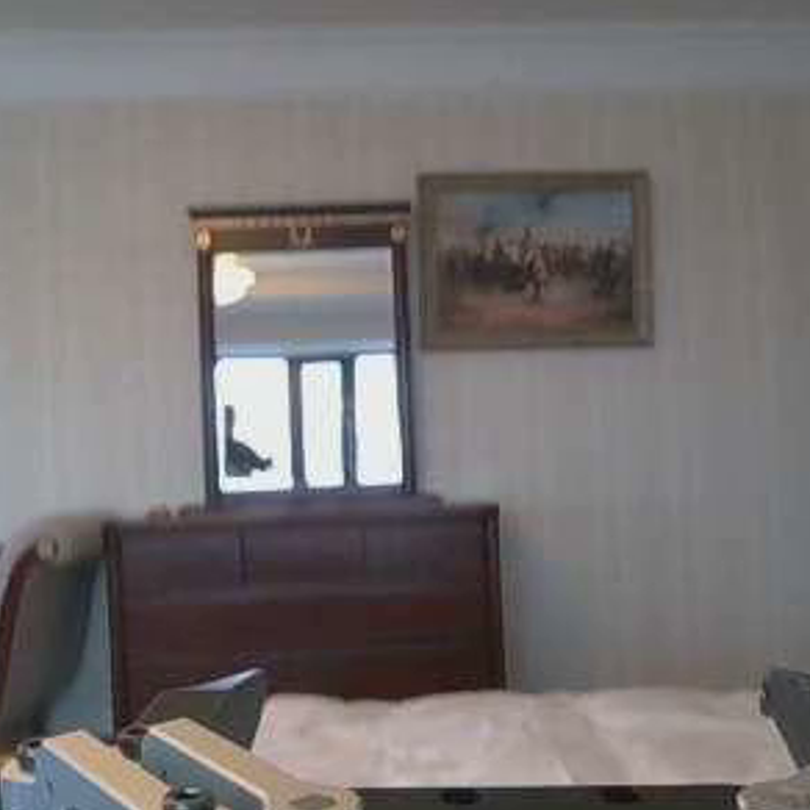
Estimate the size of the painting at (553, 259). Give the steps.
True span ≈ 78.1 cm
Opposite edges: (420, 262), (648, 257)
Span in pixels = √((648 − 420)² + (262 − 257)²) = 228 px
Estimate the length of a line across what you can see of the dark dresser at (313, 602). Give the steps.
True span ≈ 113.0 cm
Opposite edges: (108, 623), (497, 584)
Span in pixels = √((497 − 108)² + (623 − 584)²) = 391 px
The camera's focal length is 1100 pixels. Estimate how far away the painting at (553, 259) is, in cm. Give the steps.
Distance = focal length × true span ÷ span in pixels = 1100 × 78.1 ÷ 228 = 376.8 cm
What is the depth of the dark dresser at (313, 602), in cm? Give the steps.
Distance = focal length × true span ÷ span in pixels = 1100 × 113.0 ÷ 391 = 317.9 cm
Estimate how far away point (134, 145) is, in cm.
363.0
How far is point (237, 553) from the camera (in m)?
3.184
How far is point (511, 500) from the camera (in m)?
3.719
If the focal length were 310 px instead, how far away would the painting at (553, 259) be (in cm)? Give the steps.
Distance = focal length × true span ÷ span in pixels = 310 × 78.1 ÷ 228 = 106.2 cm
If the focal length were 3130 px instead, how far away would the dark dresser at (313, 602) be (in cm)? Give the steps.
Distance = focal length × true span ÷ span in pixels = 3130 × 113.0 ÷ 391 = 904.6 cm
